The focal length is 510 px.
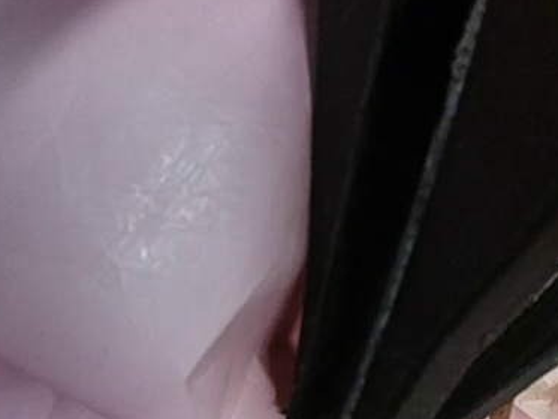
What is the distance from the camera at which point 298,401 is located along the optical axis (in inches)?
3.13

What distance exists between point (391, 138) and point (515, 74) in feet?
0.075

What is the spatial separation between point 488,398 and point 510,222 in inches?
1.55

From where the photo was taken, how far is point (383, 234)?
7.0 centimetres

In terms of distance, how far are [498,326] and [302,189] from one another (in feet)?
0.113

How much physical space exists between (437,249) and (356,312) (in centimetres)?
2.3

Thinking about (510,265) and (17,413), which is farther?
(17,413)

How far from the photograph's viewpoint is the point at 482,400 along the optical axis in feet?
0.230

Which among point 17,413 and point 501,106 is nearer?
point 501,106

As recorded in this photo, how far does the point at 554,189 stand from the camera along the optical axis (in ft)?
0.131

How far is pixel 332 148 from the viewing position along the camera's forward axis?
6.9 cm

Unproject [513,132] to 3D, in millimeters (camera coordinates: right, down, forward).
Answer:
(22, -8, 44)

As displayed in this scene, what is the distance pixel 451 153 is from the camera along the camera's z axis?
0.171 ft

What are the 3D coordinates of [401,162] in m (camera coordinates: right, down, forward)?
(0.016, -0.006, 0.066)

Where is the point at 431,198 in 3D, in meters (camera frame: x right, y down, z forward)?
(0.017, -0.001, 0.055)

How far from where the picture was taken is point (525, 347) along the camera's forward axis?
0.228 feet

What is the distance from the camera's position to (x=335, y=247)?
0.226 feet

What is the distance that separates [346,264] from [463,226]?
0.075 ft

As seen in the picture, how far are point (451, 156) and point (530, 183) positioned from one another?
0.037 ft

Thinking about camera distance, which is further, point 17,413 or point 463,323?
point 17,413

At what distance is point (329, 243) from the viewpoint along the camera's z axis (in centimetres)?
6.9
